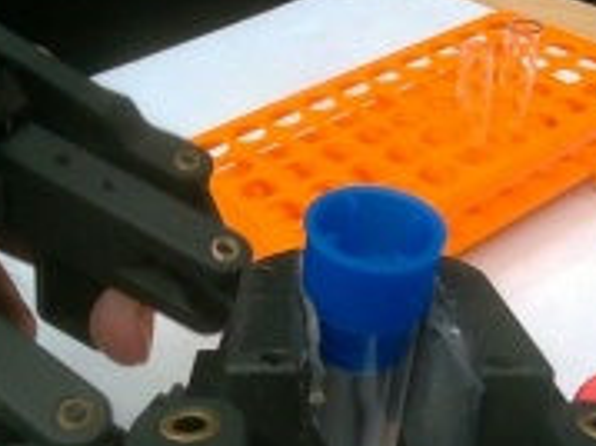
**Question:** distance from camera to the spot at pixel (391,417)?
**Answer:** Its depth is about 0.090 metres.

**Question:** Determine whether the spot at pixel (341,344) is positioned at a distance of less than 0.1 metres from the camera.
**Answer:** Yes

**Question:** depth of the spot at pixel (291,41)
**Answer:** Roughly 0.561 metres.

